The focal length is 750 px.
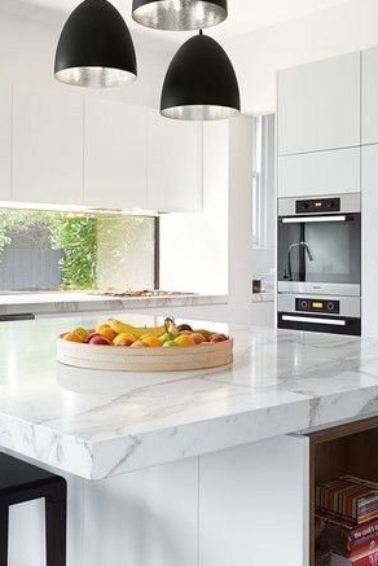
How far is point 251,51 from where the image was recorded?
5292 mm

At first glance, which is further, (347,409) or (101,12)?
(101,12)

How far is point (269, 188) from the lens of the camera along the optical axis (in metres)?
5.84

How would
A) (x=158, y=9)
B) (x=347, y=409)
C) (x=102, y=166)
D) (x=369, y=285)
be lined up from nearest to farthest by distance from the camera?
(x=347, y=409) < (x=158, y=9) < (x=369, y=285) < (x=102, y=166)

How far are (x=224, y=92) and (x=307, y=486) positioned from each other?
1532mm

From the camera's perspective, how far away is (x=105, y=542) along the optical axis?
1957mm

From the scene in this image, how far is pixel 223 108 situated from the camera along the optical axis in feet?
8.87

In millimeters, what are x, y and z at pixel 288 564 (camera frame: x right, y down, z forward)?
(193, 552, 1511)

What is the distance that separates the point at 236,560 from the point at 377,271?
2674 millimetres

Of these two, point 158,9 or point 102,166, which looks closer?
point 158,9

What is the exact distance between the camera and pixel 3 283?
4978 millimetres

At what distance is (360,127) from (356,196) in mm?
371

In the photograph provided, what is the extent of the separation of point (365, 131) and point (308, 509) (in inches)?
116

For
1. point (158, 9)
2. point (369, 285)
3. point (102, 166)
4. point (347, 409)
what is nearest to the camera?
point (347, 409)

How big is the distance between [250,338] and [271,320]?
3160 millimetres

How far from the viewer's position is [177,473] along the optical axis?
5.73ft

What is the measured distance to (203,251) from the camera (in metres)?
5.62

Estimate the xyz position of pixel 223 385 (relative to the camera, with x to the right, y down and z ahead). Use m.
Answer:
(0.07, 0.22, 1.65)

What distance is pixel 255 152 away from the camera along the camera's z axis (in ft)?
19.0

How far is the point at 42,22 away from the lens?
479cm

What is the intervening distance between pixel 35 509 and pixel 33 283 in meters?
3.09

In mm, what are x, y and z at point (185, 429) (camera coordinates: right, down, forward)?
(-6, 238, 1233)

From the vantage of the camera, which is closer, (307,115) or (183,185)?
(307,115)
